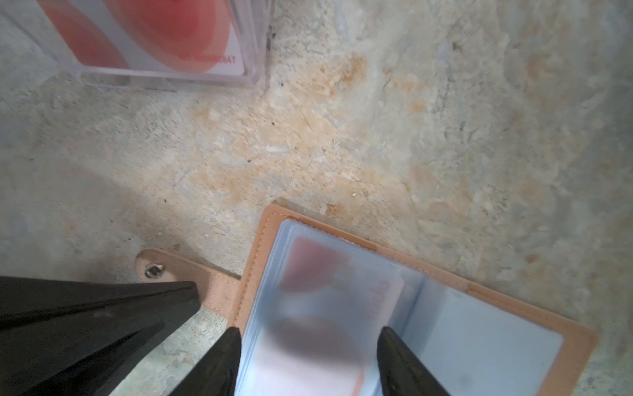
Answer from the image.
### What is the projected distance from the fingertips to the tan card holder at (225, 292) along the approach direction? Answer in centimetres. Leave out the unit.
2.8

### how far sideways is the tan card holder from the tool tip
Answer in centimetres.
left by 4.6

